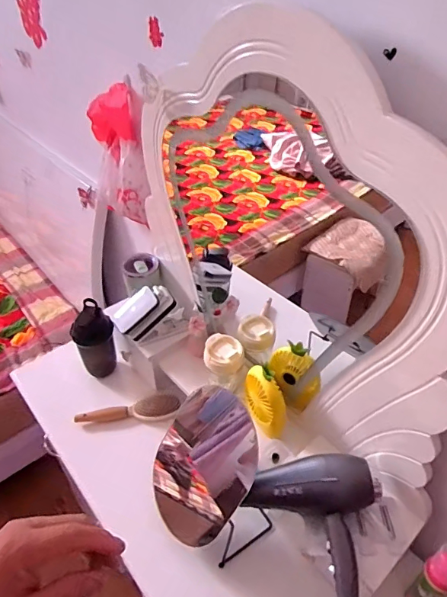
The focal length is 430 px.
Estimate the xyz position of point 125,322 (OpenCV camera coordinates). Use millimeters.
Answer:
(-198, 49, 859)

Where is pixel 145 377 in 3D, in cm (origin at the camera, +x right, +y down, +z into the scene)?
(-19.1, 19.5, 105.0)

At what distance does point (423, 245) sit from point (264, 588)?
58.2cm

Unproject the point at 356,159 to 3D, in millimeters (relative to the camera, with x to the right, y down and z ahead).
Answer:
(146, -153, 467)

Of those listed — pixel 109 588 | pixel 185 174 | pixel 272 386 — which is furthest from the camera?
pixel 185 174

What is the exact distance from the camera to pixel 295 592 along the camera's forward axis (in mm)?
668

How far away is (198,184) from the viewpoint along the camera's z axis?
6.598ft

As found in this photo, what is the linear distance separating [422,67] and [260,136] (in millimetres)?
1810

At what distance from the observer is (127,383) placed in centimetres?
103.4

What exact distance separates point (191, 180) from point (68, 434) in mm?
1292

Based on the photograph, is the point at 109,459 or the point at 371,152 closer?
the point at 371,152

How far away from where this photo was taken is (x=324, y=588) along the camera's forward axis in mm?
659

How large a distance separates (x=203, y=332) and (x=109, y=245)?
0.506m

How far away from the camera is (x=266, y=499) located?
62.4cm

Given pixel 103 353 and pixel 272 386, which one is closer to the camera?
pixel 272 386

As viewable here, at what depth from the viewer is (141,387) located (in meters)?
1.055

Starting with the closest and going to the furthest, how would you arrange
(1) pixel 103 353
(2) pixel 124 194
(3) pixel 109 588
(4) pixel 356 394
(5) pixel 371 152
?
(5) pixel 371 152
(4) pixel 356 394
(2) pixel 124 194
(1) pixel 103 353
(3) pixel 109 588

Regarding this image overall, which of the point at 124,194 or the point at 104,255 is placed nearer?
the point at 124,194

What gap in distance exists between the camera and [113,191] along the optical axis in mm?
916

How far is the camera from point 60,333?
4.492 ft

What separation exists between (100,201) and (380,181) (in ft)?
2.619

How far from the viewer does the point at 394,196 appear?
461 mm

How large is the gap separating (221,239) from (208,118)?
1.108 meters
